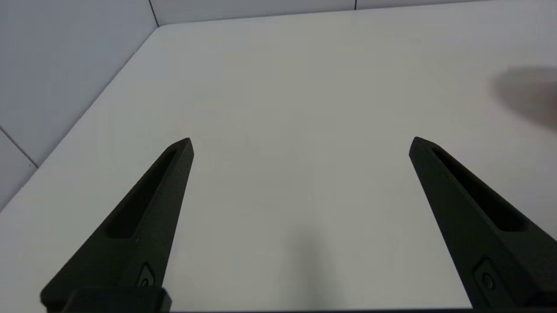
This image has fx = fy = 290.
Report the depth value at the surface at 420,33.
46.3 cm

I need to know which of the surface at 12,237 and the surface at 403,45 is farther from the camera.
The surface at 403,45

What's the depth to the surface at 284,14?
58.5 cm

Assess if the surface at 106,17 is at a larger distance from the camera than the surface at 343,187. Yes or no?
Yes

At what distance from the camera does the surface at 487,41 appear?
42.1 cm

